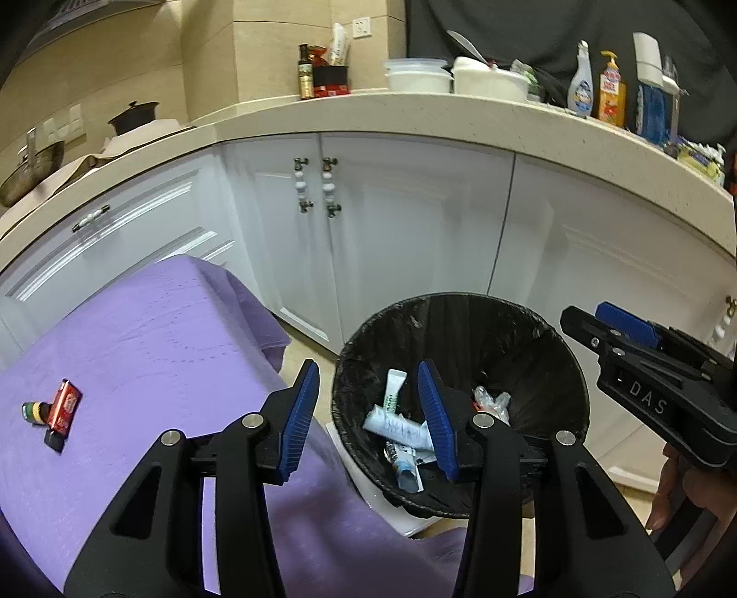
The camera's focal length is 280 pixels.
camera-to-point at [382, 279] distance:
0.57 m
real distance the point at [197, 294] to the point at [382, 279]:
0.37 m
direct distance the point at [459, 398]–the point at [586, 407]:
0.24 m
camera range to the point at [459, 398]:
0.09 m
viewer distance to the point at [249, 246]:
0.85 m
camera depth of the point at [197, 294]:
0.27 m
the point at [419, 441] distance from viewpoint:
0.32 m
